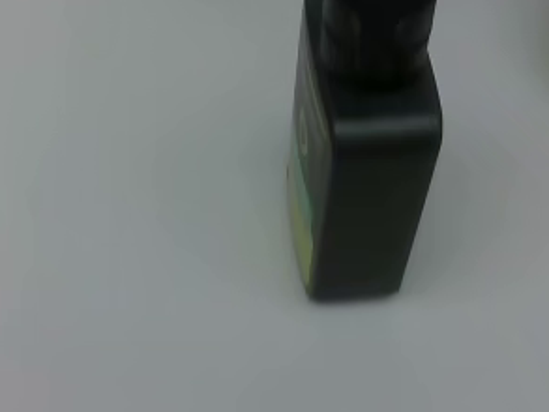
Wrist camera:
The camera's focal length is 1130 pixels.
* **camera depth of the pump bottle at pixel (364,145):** 13.2 inches
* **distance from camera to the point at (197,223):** 17.0 inches
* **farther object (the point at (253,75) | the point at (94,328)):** the point at (253,75)
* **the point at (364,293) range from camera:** 16.1 inches
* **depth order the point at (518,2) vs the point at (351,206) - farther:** the point at (518,2)
